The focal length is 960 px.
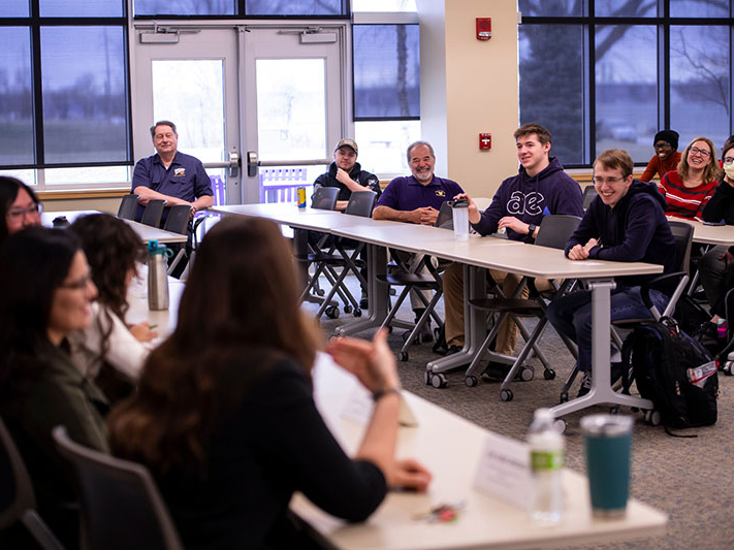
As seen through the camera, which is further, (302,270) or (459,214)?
(302,270)

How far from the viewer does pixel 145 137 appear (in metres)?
9.58

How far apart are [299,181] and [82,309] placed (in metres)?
8.26

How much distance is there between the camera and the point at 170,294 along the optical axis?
155 inches

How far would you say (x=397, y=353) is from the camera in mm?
6092

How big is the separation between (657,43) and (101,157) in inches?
246

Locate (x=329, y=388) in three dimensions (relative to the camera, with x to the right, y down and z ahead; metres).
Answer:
(-0.09, 0.29, 2.42)

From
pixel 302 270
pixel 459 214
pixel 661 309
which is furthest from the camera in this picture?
pixel 302 270

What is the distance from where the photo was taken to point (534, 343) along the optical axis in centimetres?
496

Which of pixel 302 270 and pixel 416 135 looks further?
pixel 416 135

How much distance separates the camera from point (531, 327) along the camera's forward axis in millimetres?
6712

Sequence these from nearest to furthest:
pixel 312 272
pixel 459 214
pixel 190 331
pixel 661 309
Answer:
pixel 190 331 < pixel 661 309 < pixel 459 214 < pixel 312 272

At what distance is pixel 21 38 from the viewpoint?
30.5 ft

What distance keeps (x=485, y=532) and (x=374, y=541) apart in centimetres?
18

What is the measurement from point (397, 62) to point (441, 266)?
15.4 ft

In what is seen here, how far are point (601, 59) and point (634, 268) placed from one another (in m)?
7.16

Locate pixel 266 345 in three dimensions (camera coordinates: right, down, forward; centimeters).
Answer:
(-16, 12, 159)

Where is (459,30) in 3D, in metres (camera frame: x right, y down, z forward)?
(0.92, -2.43, 9.55)

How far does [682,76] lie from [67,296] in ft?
33.7

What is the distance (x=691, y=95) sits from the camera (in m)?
11.0

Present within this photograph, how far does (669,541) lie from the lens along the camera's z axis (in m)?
3.08

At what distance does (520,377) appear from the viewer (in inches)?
209

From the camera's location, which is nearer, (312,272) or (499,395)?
(499,395)
